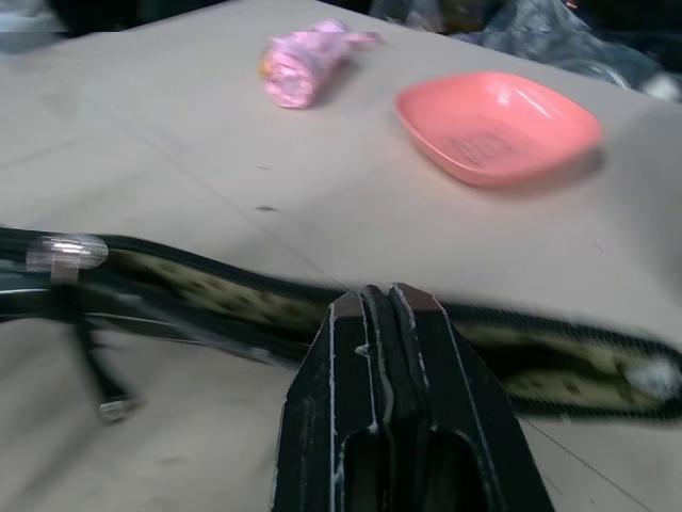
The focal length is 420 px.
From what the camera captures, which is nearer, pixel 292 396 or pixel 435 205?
pixel 292 396

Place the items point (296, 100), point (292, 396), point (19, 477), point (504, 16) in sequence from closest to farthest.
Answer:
point (292, 396) → point (19, 477) → point (296, 100) → point (504, 16)

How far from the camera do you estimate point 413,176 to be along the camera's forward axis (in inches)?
13.58

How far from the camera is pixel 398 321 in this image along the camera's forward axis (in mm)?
77

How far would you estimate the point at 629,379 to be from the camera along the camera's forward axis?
9.6cm

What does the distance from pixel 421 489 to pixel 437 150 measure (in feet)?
0.976

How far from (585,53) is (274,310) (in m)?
0.974

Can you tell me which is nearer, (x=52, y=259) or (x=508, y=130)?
(x=52, y=259)

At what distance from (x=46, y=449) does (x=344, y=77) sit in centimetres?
43.0

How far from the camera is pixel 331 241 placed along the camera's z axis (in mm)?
293

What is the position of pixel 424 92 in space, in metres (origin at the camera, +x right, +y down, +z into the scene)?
(0.080, -0.148, 0.379)

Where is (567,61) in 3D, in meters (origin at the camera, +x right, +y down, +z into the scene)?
(0.469, -0.393, 0.844)

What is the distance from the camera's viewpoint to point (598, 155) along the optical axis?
1.167ft

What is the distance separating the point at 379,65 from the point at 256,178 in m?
0.248

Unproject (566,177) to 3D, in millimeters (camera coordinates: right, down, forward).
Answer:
(185, -63, 336)

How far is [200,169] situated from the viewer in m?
0.357

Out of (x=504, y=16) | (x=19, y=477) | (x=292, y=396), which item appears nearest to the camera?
(x=292, y=396)

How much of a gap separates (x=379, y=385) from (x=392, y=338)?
11 millimetres

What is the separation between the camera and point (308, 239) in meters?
0.294

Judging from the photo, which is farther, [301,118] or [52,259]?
[301,118]

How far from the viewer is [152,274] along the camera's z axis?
5.15 inches

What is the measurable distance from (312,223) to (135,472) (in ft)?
0.605

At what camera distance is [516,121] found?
1.234 ft
